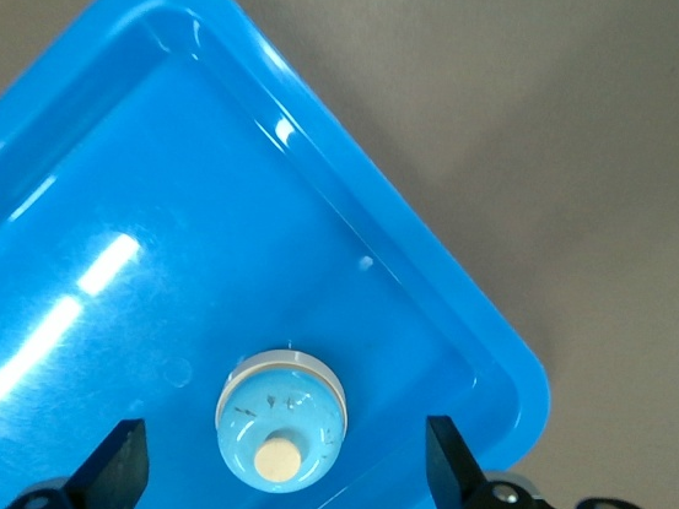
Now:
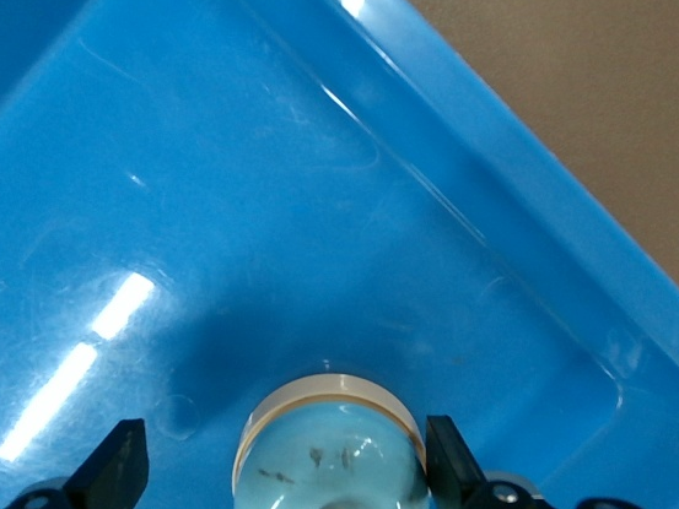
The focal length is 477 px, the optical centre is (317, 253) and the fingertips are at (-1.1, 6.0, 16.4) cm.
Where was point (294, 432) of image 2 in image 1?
[259, 385]
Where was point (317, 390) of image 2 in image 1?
[277, 360]
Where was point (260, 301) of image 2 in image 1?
[240, 299]
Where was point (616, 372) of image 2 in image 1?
[474, 362]
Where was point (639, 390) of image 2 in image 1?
[485, 376]
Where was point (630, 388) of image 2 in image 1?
[480, 374]
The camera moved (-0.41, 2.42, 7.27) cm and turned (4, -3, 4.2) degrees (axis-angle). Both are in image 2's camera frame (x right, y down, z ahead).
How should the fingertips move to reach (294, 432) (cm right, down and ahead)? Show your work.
Same point in image 1: (259, 385)
Lens distortion: small
With the camera's turn undone = (259, 385) rotated by (-4, 3, -4.2) degrees = (294, 424)
Shift in y = 424 - 432 = -8 px, too small to triangulate
Estimated depth ~ 13.7 cm
Right of the camera = (x - centre x) * depth / focal length = (294 - 317) * 13.7 / 477 = -0.7 cm
Down from the camera = (y - centre y) * depth / focal length = (432 - 253) * 13.7 / 477 = 5.1 cm
From the fingertips = (right, down, depth) - fingertips = (-0.7, 5.1, 13.7) - (-1.1, 6.0, 16.4) = (0.4, -0.9, -2.7) cm
Between the fingers? maybe
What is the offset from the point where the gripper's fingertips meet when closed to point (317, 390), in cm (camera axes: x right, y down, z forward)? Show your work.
Same point in image 1: (277, 360)
Lens distortion: small
With the camera's turn undone = (277, 360) rotated by (-4, 3, -4.2) degrees = (311, 397)
Shift in y = 397 - 390 = 7 px, too small to triangulate
Estimated depth ~ 15.0 cm
Right of the camera = (x - centre x) * depth / focal length = (317 - 317) * 15.0 / 477 = 0.0 cm
Down from the camera = (y - centre y) * depth / focal length = (390 - 253) * 15.0 / 477 = 4.3 cm
From the fingertips = (right, down, depth) - fingertips = (0.0, 4.3, 15.0) - (-1.1, 6.0, 16.4) = (1.1, -1.7, -1.4) cm
Between the fingers? maybe
